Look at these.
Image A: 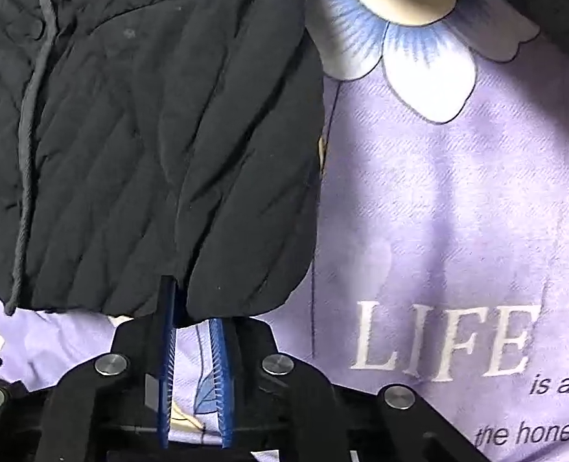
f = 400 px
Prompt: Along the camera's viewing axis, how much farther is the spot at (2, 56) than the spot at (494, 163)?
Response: The depth gap between the spot at (494, 163) and the farther spot at (2, 56) is 6.3 cm.

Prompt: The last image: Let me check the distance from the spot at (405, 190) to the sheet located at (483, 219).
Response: The 3D distance between the spot at (405, 190) and the sheet located at (483, 219) comes to 4.2 cm.

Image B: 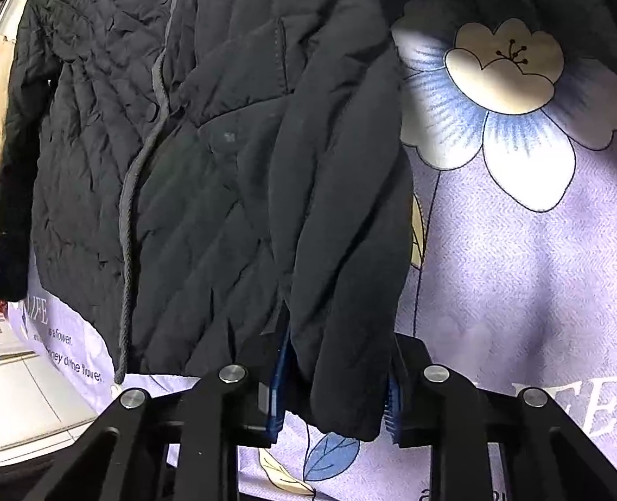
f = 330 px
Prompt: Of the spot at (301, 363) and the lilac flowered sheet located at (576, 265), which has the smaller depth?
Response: Looking at the spot at (301, 363) and the lilac flowered sheet located at (576, 265), the camera sits closer to the spot at (301, 363).

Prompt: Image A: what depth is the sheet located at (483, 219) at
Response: The sheet located at (483, 219) appears at a camera distance of 17.4 cm.

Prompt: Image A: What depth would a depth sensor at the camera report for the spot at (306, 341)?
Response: The estimated depth of the spot at (306, 341) from the camera is 20.6 cm.

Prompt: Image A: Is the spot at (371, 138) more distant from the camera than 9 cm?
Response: Yes

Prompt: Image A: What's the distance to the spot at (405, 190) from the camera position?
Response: In camera coordinates, the spot at (405, 190) has a depth of 18.4 cm.

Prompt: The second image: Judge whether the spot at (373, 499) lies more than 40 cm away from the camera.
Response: No

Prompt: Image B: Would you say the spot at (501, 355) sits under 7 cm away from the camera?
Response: No

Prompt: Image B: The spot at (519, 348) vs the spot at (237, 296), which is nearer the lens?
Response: Between the spot at (237, 296) and the spot at (519, 348), the nearer to the camera turns out to be the spot at (519, 348).

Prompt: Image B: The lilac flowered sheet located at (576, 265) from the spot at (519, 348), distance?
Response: The real-world distance between the lilac flowered sheet located at (576, 265) and the spot at (519, 348) is approximately 4.7 cm.

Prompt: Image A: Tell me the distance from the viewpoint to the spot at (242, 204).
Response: The estimated depth of the spot at (242, 204) from the camera is 12.1 cm.

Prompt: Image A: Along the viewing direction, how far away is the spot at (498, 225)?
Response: The spot at (498, 225) has a depth from the camera of 17.1 cm.

